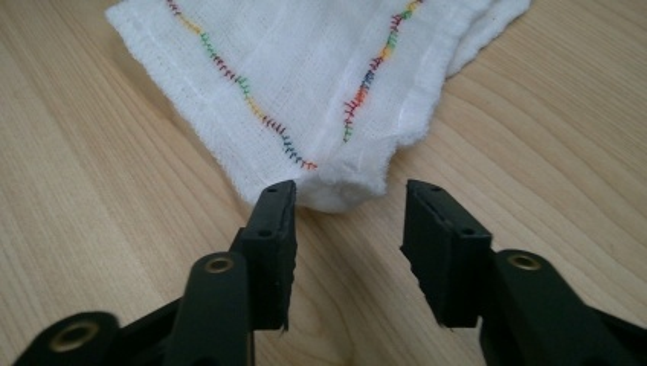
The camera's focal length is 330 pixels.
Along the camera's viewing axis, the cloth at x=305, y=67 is 14.7 cm out.
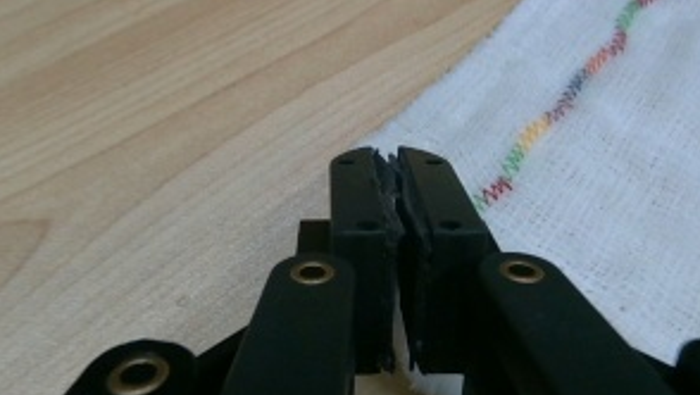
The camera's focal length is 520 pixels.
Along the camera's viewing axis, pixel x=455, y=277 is 8.1 cm out.
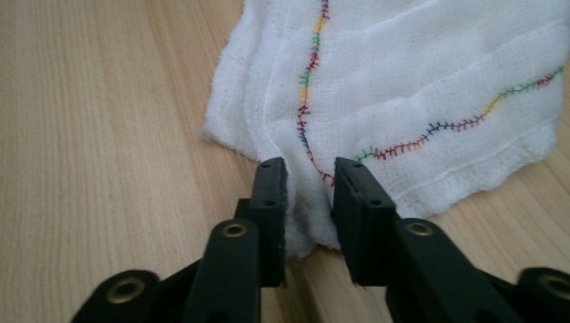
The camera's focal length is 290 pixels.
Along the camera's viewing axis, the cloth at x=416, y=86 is 13.4 cm out.
